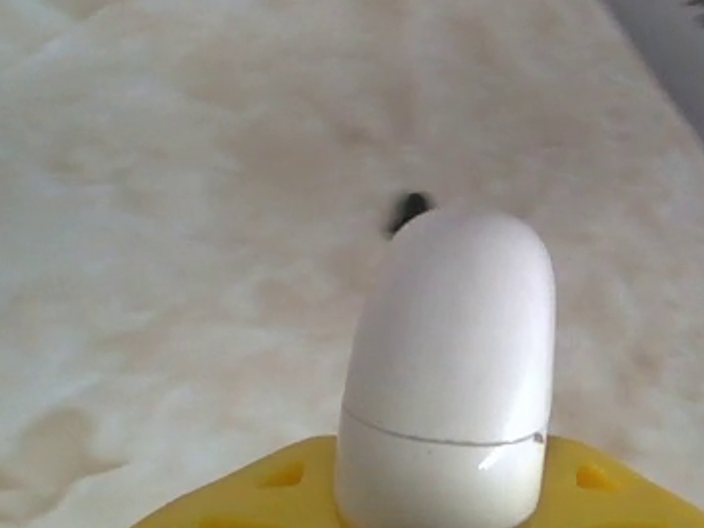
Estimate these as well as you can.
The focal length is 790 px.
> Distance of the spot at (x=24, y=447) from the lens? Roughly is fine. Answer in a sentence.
The distance between the lens and the spot at (x=24, y=447) is 25 centimeters.
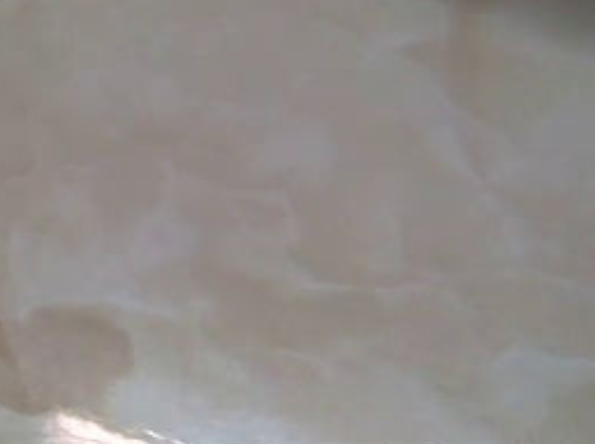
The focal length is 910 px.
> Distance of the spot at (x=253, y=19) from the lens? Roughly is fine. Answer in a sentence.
The distance between the lens and the spot at (x=253, y=19) is 16 centimeters.
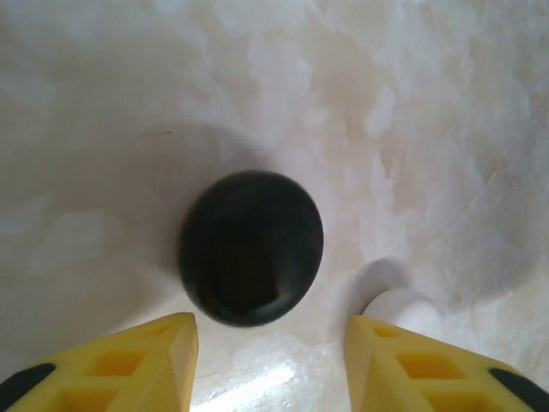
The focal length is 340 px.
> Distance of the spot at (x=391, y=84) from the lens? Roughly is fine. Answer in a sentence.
The distance between the lens and the spot at (x=391, y=84) is 16 centimeters.
